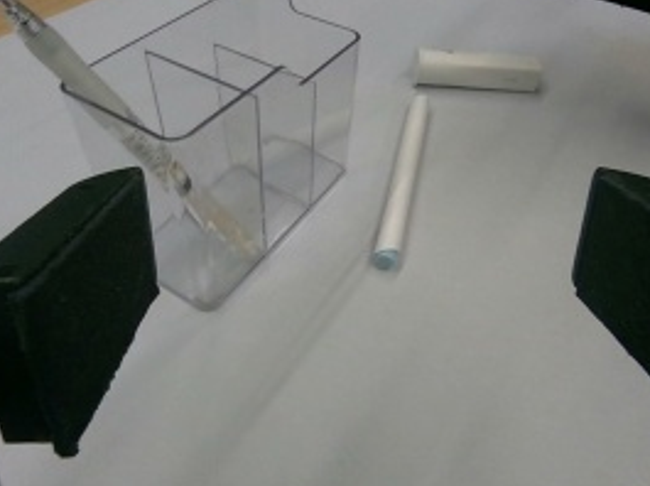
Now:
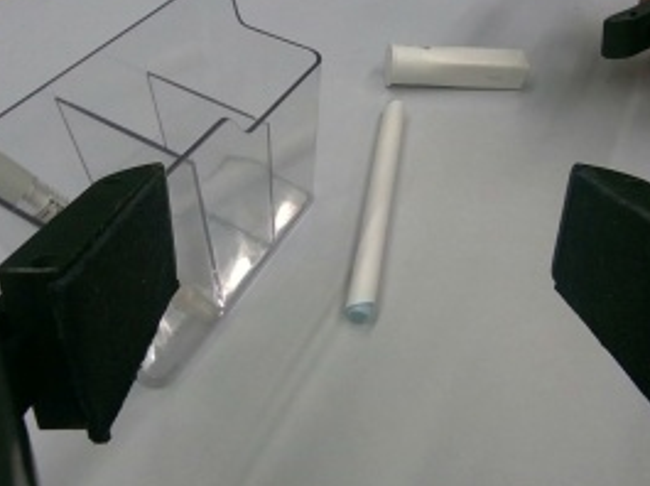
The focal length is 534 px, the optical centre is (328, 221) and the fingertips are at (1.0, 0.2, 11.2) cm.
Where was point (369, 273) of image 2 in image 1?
[395, 226]
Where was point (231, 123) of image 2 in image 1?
[286, 74]
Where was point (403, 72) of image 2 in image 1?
[428, 72]
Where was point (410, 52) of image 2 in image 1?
[435, 55]
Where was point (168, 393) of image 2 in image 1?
[215, 317]
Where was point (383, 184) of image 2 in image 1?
[409, 159]
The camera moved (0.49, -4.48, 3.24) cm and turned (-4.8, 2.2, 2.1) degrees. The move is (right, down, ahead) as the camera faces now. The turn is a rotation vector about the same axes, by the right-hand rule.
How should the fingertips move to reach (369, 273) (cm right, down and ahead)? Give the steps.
Same point in image 1: (395, 226)
Lens distortion: small
With the camera's turn undone = (395, 226) rotated by (4.8, -2.2, -2.1) degrees = (374, 179)
Shift in y = 179 − 273 = -94 px
Pixels from centre = 179 − 221 = -42 px
Depth = (focal length × move down − pixels from centre × move ahead) / shift = (534 × (-4.48) − (-42) × 3.24) / (-94) = (-2392.32 − (-136.08)) / (-94) = -2256.24 / (-94) = 24.0 cm
Right of the camera = (x − centre x) × depth / focal length = (369 − 328) × 24.0 / 534 = 1.8 cm
Down from the camera = (y − centre y) × depth / focal length = (273 − 221) × 24.0 / 534 = 2.3 cm
Offset = (right, down, depth) − fingertips = (1.8, 2.3, 24.0) − (1.0, 0.2, 11.2) = (0.8, 2.1, 12.8) cm
Between the fingers? no
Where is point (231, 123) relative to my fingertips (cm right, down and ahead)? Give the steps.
Same point in image 1: (286, 74)
Lens distortion: small
With the camera's turn undone = (286, 74) rotated by (4.8, -2.2, -2.1) degrees = (257, 26)
Shift in y = 26 − 123 = -97 px
Pixels from centre = 26 − 221 = -195 px
Depth = (focal length × move down − pixels from centre × move ahead) / shift = (534 × (-4.48) − (-195) × 3.24) / (-97) = (-2392.32 − (-631.8)) / (-97) = -1760.52 / (-97) = 18.1 cm
Right of the camera = (x − centre x) × depth / focal length = (231 − 328) × 18.1 / 534 = -3.3 cm
Down from the camera = (y − centre y) × depth / focal length = (123 − 221) × 18.1 / 534 = -3.3 cm
Offset = (right, down, depth) − fingertips = (-3.3, -3.3, 18.1) − (1.0, 0.2, 11.2) = (-4.3, -3.5, 6.9) cm
Between the fingers? no
